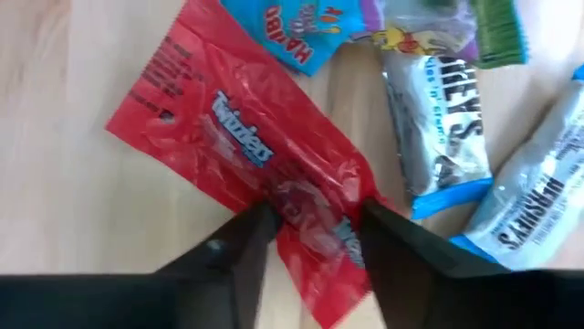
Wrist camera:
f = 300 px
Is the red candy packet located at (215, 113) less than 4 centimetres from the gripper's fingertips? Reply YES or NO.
NO

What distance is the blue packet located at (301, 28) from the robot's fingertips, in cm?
approx 6.2 centimetres

